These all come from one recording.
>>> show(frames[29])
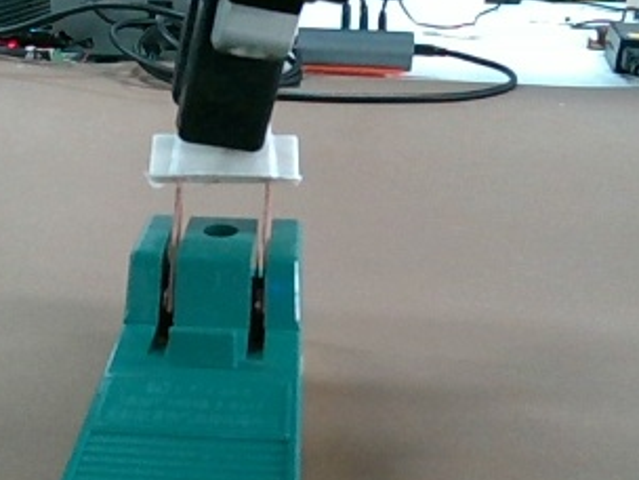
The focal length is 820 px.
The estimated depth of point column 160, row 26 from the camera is 637 mm.
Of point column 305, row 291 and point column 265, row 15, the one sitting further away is point column 305, row 291.
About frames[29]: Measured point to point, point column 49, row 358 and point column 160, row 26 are 452 mm apart.
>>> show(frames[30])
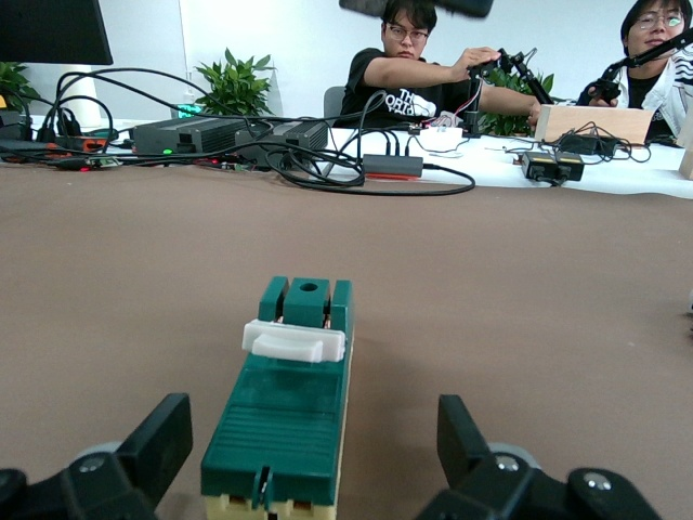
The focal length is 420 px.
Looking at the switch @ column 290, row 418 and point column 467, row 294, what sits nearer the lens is the switch @ column 290, row 418.
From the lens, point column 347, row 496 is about 156 mm away.
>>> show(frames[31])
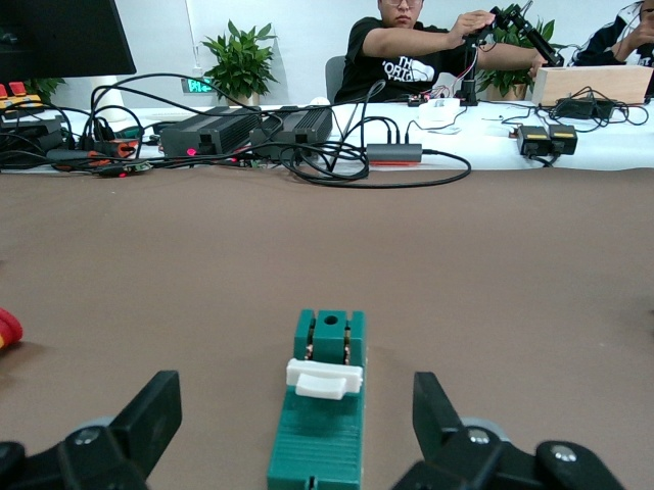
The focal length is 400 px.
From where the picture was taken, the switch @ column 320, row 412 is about 205 mm away.
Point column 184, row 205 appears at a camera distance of 546 mm.
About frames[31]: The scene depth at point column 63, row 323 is 330 mm.
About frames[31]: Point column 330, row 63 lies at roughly 1838 mm from the camera.
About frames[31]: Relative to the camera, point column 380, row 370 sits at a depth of 271 mm.
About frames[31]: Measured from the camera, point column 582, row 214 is 469 mm away.
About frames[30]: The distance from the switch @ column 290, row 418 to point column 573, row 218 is 451 mm.
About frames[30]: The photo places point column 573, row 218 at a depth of 485 mm.
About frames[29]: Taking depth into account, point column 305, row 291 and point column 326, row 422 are 78 mm apart.
